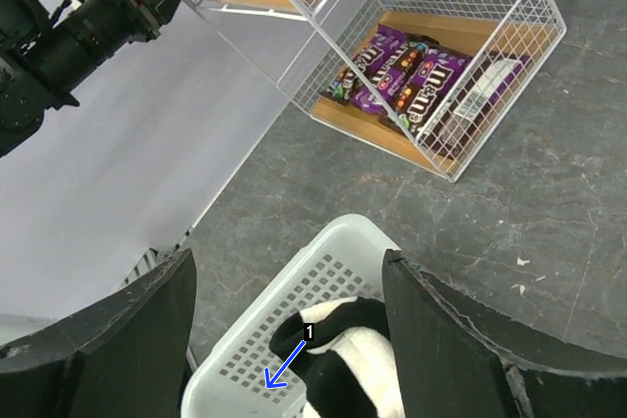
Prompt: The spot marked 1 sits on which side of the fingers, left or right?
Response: Left

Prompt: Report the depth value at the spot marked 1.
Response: 50.1 centimeters

